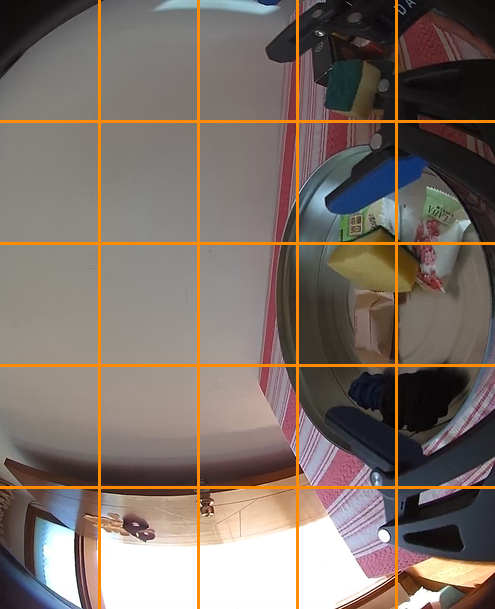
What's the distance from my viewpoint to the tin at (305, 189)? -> Close to 219 millimeters.
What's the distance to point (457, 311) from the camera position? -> Looks like 128 millimeters.
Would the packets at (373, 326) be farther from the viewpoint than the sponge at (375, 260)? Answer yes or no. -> Yes
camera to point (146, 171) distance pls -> Looks like 353 millimeters.
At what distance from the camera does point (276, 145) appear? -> About 408 millimeters.
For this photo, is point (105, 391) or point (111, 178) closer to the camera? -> The nearer one is point (111, 178).
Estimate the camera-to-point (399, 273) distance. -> Its depth is about 139 millimeters.
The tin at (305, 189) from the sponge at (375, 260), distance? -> Around 127 millimeters.
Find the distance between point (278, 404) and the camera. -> Roughly 493 millimeters from the viewpoint.
